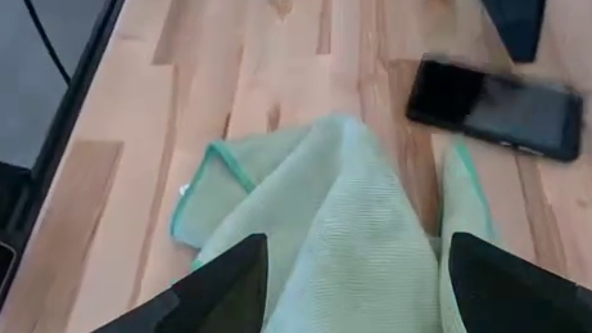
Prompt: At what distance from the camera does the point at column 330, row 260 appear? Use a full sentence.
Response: The distance between the lens and the point at column 330, row 260 is 23.9 cm.

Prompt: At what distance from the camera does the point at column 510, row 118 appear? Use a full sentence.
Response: The distance between the lens and the point at column 510, row 118 is 35.6 cm.

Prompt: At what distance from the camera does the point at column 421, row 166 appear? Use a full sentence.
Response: The distance between the lens and the point at column 421, row 166 is 34.2 cm.

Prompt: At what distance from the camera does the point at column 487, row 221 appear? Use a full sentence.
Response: The distance between the lens and the point at column 487, row 221 is 25.7 cm.

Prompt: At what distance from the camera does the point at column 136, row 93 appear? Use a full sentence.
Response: The distance between the lens and the point at column 136, row 93 is 40.1 cm.

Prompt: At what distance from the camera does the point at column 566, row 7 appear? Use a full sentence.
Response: The distance between the lens and the point at column 566, row 7 is 43.8 cm.

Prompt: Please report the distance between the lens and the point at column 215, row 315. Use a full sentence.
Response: The distance from the camera to the point at column 215, row 315 is 6.4 cm.

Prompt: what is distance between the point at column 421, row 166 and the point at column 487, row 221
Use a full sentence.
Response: The estimated distance from the point at column 487, row 221 to the point at column 421, row 166 is 9.3 cm.

